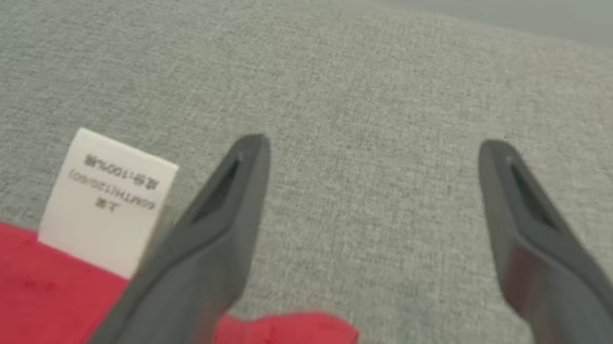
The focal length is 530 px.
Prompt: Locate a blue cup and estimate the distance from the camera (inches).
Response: blue cup not visible

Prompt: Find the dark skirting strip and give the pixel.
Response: not in this picture

